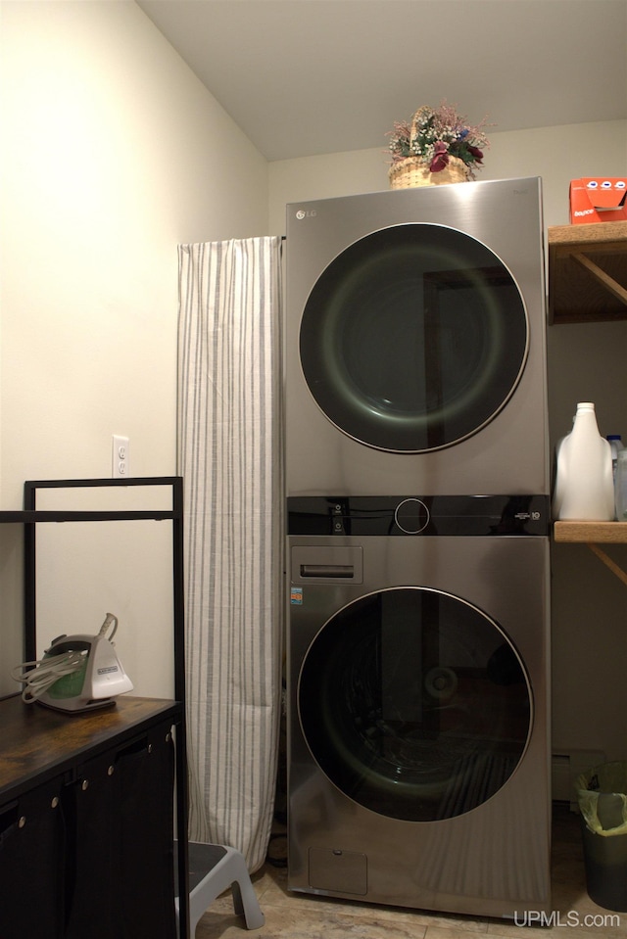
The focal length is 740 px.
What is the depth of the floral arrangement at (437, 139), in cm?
210.5
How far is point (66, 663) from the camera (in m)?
1.35
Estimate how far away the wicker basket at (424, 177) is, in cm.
206.6
